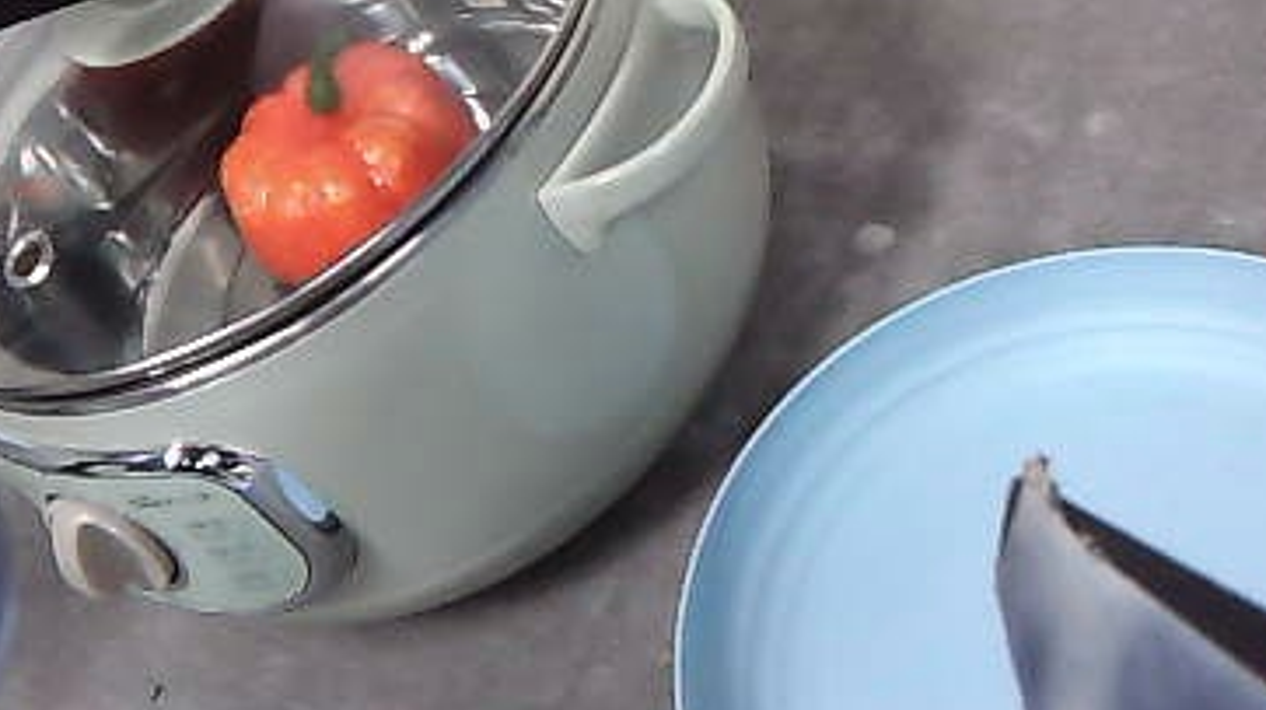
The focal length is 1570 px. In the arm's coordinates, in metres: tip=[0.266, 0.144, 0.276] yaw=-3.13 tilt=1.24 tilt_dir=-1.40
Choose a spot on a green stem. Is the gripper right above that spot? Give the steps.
Green stem: pixel (323, 89)
Where the gripper would land: below the picture
Gap right in the picture ≈ -0.121 m
Gap up in the picture ≈ 0.291 m
Picture right, in the arm's axes = (cos(yaw), sin(yaw)) = (cos(-3.13), sin(-3.13)) = (-1.000, -0.012)
Picture up, in the arm's axes = (-sin(yaw), cos(yaw)) = (0.012, -1.000)
Move = gap right × picture right + gap up × picture up = -0.121 × (-1.000, -0.012) + 0.291 × (0.012, -1.000) = (0.124, -0.290) m
New position = tip + move = (0.266, 0.144) + (0.124, -0.290) = (0.390, -0.146) m
Distance to move = √(0.124² + (-0.290)²) = 0.315 m
Lined up (within 0.02 m)? 0.315 ≥ 0.02, so no
